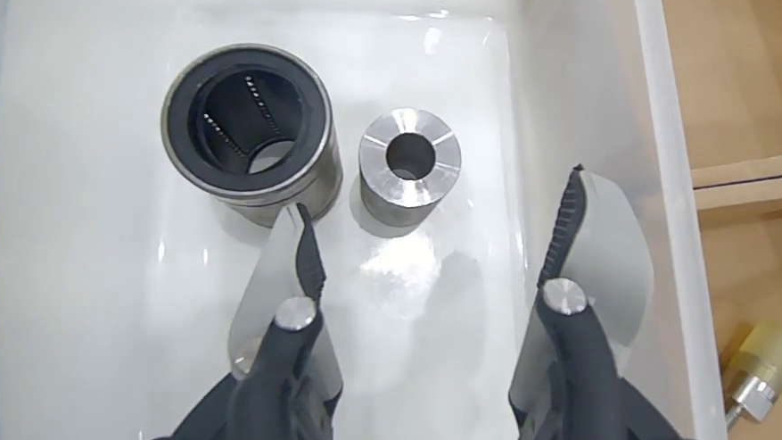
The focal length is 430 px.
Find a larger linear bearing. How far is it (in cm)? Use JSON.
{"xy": [247, 141], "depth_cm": 17.8}
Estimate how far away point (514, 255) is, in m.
0.21
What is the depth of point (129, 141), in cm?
18.7
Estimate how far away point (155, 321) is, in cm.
18.0
